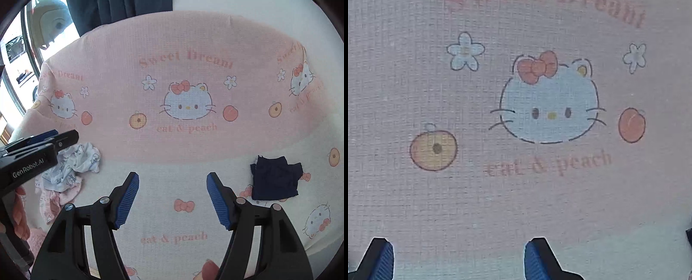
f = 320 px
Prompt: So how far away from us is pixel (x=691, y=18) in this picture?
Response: approximately 57.1 cm

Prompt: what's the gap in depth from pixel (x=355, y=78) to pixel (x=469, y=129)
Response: approximately 8.1 cm

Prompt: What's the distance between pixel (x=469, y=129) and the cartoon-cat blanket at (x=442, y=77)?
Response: approximately 9.5 cm

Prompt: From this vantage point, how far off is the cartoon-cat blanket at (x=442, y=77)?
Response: approximately 47.5 cm

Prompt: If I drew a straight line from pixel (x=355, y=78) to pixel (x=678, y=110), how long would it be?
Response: approximately 62.5 cm

